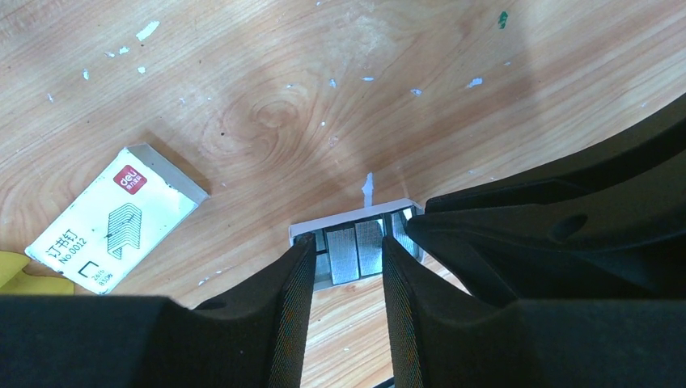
Question: Is it more than 30 centimetres from the camera to point [107, 65]?
Answer: Nope

Question: distance from the white box @ [114, 217] to the staples @ [356, 252]? No need to be exact. Write numbers in words.
Answer: Nine centimetres

Question: depth of the white box @ [114, 217]
No need to be exact. Write numbers in words.
Answer: Twelve centimetres

Question: Could you estimate how far the staples @ [356, 252] is from the camera? No need to be exact. Write numbers in words.
Answer: Fifteen centimetres

Question: What's the distance to point [260, 85] from the camera position? No need to be exact. Write numbers in words.
Answer: Thirteen centimetres

